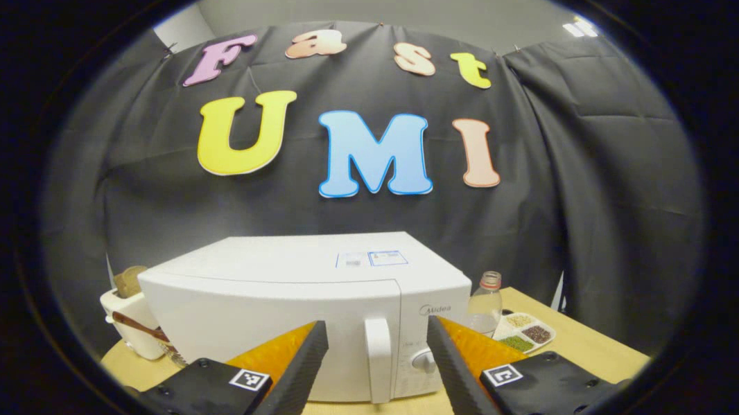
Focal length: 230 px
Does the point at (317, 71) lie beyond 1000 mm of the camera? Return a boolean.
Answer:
false
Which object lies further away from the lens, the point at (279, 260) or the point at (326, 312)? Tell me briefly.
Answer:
Probably the point at (279, 260).
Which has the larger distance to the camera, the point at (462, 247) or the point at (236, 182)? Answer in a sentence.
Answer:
The point at (462, 247) lies farther out.
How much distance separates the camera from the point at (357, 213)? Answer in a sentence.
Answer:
Its depth is about 681 mm.
